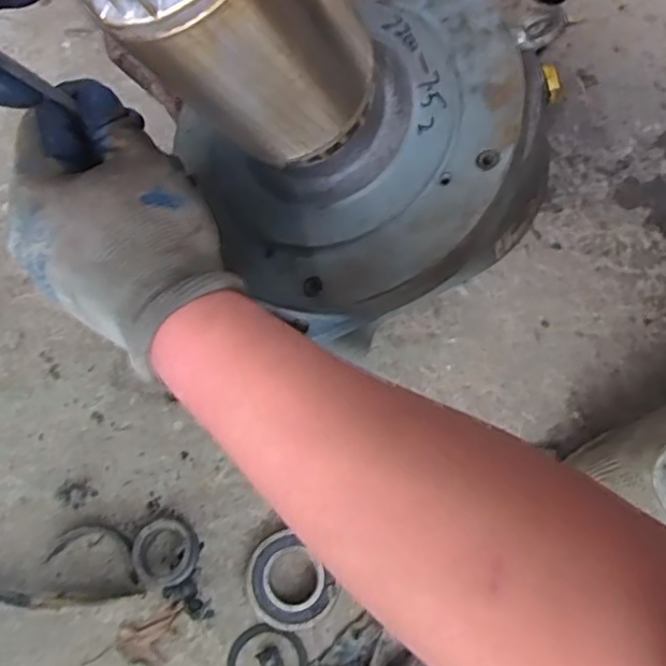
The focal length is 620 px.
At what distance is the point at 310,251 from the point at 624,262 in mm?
332

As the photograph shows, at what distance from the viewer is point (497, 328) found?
0.54m

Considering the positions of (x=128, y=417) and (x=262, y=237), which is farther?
(x=128, y=417)

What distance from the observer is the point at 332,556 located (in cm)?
22.9

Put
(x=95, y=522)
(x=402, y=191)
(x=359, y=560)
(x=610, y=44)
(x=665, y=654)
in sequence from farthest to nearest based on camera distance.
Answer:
(x=610, y=44) → (x=95, y=522) → (x=402, y=191) → (x=359, y=560) → (x=665, y=654)

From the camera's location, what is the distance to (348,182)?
0.35 metres

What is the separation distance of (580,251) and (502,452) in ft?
1.24

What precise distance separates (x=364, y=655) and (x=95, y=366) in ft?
1.00

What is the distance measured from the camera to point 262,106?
27.7 centimetres

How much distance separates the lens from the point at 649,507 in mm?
431

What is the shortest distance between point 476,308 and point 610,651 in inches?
14.98

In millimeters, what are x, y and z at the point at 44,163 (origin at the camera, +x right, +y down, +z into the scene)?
(-131, -77, 284)

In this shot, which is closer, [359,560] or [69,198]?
[359,560]

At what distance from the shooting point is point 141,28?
22.5 cm

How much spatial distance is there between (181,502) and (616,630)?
36.3cm

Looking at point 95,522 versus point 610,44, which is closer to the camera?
point 95,522

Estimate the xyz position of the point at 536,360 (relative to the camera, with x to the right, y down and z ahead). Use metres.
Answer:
(0.172, 0.023, 0.525)

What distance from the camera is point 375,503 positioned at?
0.722ft

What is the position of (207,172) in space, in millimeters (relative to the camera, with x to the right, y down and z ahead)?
(-81, -103, 401)

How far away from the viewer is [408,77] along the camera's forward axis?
355mm

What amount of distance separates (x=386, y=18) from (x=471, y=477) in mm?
284

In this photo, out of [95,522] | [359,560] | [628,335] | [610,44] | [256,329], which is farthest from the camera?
[610,44]

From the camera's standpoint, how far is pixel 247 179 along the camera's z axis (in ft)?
1.26
